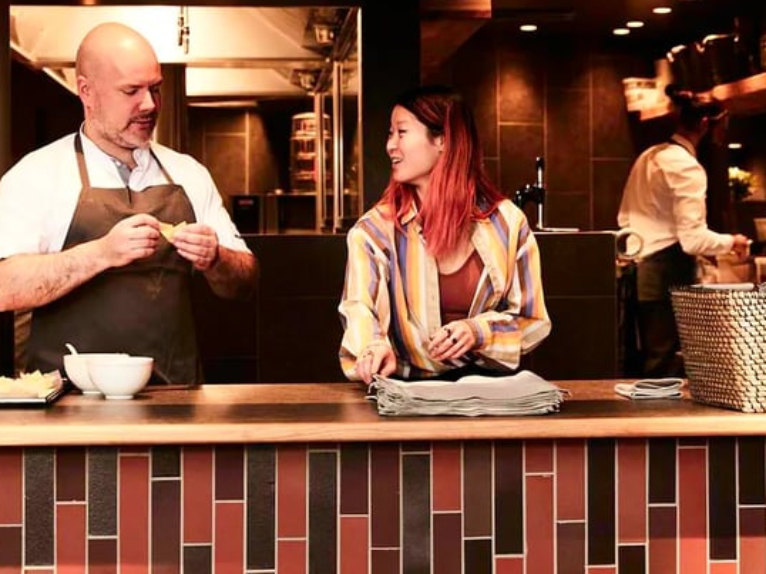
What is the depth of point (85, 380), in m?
2.754
